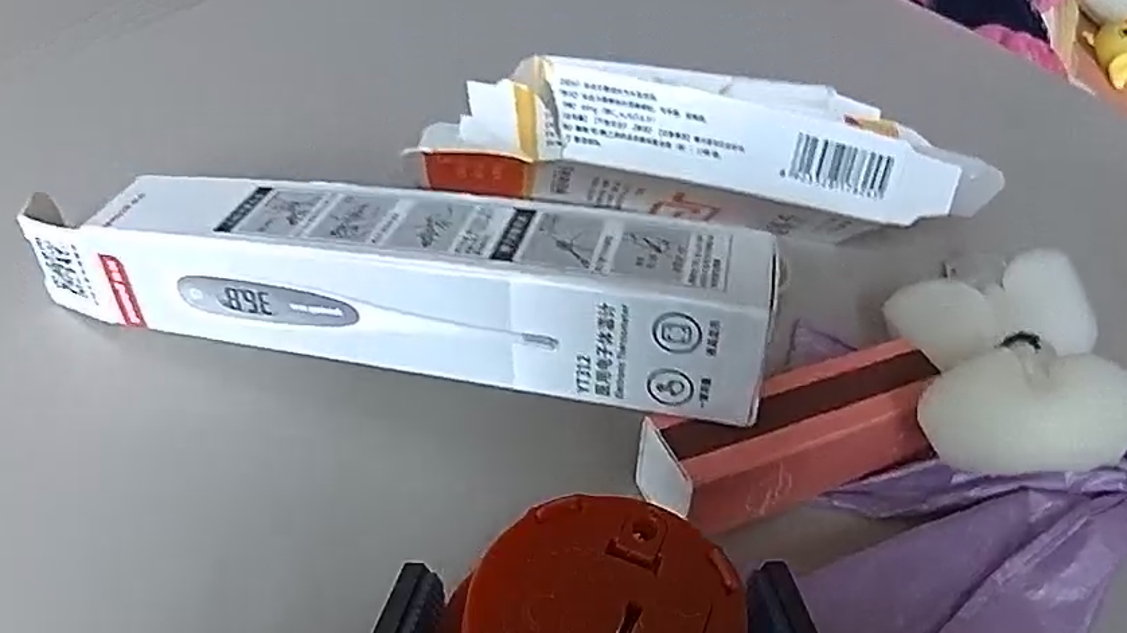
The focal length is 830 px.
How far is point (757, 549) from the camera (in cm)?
15.8
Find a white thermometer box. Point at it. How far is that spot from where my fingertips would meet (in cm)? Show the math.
Where the fingertips would meet: pixel (597, 618), depth ≈ 13.1 cm
White thermometer box: pixel (405, 299), depth ≈ 14.5 cm
Forward = object depth - fingertip depth = 14.5 - 13.1 = 1.4 cm
Right of the fingertips ≈ -3.4 cm
Down from the fingertips ≈ -5.3 cm
Distance = sqrt(forward^2 + right^2 + down^2) = sqrt(1.4^2 + (-3.4)^2 + (-5.3)^2) = 6.5 cm
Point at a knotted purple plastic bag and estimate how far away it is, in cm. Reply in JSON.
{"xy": [1024, 557], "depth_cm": 15.1}
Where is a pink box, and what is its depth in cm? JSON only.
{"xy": [798, 440], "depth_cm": 14.9}
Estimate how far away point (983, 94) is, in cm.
32.0
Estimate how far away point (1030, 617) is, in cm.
14.6
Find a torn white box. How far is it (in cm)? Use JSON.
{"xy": [729, 160], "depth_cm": 18.4}
